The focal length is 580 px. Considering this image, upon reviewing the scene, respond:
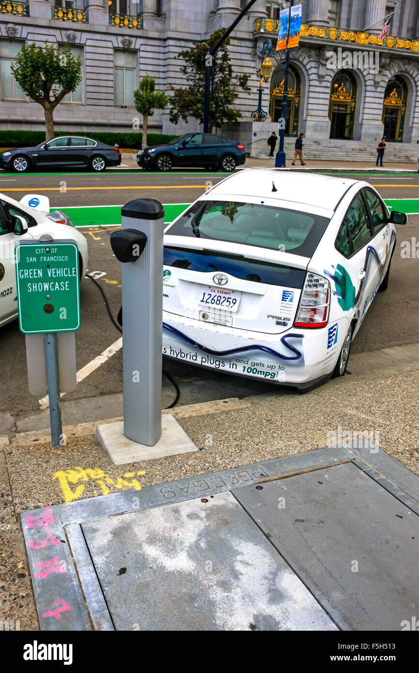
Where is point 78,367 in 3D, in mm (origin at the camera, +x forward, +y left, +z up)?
(5668, 1271, -305)

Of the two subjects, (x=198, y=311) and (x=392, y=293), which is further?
(x=392, y=293)

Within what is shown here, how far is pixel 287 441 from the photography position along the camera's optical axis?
393 cm

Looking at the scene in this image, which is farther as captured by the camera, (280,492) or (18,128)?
(18,128)

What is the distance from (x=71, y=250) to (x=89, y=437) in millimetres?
1324

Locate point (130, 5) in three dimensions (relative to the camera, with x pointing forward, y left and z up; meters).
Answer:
(40.34, 5.44, 22.96)

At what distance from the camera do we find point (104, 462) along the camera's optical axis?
361 cm

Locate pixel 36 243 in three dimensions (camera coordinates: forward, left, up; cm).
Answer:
(329, 98, 52)

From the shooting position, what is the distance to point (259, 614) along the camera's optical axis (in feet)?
8.12

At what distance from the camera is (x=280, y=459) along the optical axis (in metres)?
3.68

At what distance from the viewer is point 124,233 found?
3.28m

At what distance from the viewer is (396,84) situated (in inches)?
1889

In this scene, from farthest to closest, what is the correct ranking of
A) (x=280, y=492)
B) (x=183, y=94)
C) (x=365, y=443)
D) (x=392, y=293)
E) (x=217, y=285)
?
1. (x=183, y=94)
2. (x=392, y=293)
3. (x=217, y=285)
4. (x=365, y=443)
5. (x=280, y=492)

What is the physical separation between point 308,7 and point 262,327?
48288 mm

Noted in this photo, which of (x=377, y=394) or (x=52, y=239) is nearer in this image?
(x=52, y=239)

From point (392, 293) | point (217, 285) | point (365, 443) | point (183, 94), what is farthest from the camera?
point (183, 94)

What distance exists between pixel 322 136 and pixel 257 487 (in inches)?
1742

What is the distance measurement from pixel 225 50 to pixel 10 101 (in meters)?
13.9

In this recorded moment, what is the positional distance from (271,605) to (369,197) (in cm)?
508

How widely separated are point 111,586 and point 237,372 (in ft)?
7.99

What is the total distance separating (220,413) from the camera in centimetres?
442

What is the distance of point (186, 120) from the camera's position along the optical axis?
124ft
